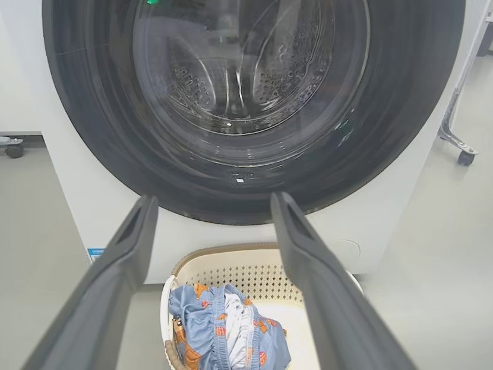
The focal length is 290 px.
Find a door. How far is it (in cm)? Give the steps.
Pixel: (95, 90)
Edges: (54, 83), (445, 83)
Size in the image = 445 − 54 = 391 px
Actual size ≈ 46.7 cm
Depth = focal length × actual size / size in the image = 290 × 46.7 / 391 = 34.6 cm
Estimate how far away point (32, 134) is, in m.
1.127
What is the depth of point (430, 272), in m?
0.634
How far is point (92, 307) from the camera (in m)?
0.069
